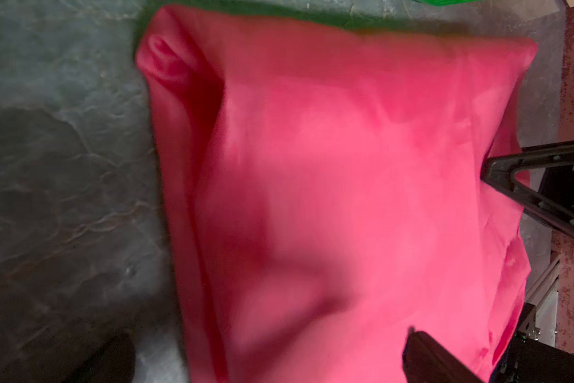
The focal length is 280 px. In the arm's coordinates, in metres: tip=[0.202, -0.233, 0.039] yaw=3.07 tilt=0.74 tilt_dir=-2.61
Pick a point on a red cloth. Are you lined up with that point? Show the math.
Red cloth: at (343, 235)
Going straight down, the gripper lands at: (263, 341)
Gap right in the picture ≈ 0.033 m
Gap up in the picture ≈ 0.031 m
Picture right, in the arm's axes = (cos(yaw), sin(yaw)) = (cos(3.07), sin(3.07)) = (-0.997, 0.072)
Picture up, in the arm's axes = (-sin(yaw), cos(yaw)) = (-0.072, -0.997)
Move = gap right * picture right + gap up * picture up = 0.033 * (-0.997, 0.072) + 0.031 * (-0.072, -0.997) = (-0.035, -0.029) m
Target = tip + move = (0.202, -0.233) + (-0.035, -0.029) = (0.167, -0.262) m
Distance to move = sqrt((-0.035)^2 + (-0.029)^2) = 0.045 m
Lined up (within 0.02 m)? 0.045 >= 0.02, so no
